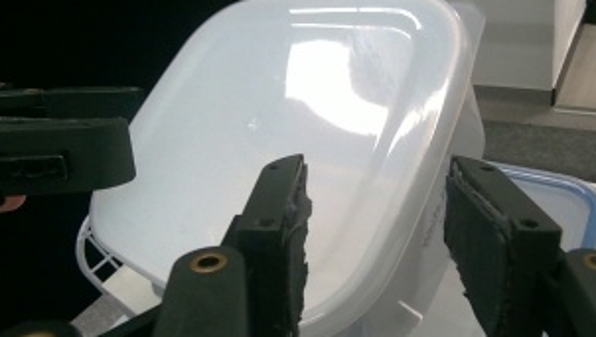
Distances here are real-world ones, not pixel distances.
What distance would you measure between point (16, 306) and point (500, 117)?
5.278 feet

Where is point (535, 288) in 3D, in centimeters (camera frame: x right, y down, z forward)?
(3.9, 2.0, 6.7)

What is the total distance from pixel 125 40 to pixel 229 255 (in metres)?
1.24

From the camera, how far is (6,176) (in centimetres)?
15.1

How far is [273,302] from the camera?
0.240 feet

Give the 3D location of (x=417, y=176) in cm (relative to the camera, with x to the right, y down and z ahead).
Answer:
(3.8, 0.3, 13.3)

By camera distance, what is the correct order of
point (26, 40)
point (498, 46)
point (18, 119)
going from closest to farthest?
point (18, 119) < point (26, 40) < point (498, 46)

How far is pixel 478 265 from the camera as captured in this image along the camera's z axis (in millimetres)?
78

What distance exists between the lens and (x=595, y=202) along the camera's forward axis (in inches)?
6.45

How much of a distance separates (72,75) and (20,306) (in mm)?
555

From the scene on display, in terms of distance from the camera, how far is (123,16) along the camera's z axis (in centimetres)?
115.7

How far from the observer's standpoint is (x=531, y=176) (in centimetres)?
18.2

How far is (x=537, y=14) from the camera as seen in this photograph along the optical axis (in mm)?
1375

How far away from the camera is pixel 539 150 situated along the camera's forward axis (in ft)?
4.59

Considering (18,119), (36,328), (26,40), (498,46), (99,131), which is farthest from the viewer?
(498,46)

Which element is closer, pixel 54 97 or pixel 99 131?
pixel 99 131

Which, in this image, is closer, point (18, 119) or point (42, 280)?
point (18, 119)

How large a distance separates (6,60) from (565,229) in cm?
113.4

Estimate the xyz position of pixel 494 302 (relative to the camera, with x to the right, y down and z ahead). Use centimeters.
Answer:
(3.4, 2.3, 7.1)

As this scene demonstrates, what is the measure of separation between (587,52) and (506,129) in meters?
0.59

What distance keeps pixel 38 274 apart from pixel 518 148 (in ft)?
4.81

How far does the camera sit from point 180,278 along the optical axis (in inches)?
2.54

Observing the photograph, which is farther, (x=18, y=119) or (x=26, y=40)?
(x=26, y=40)
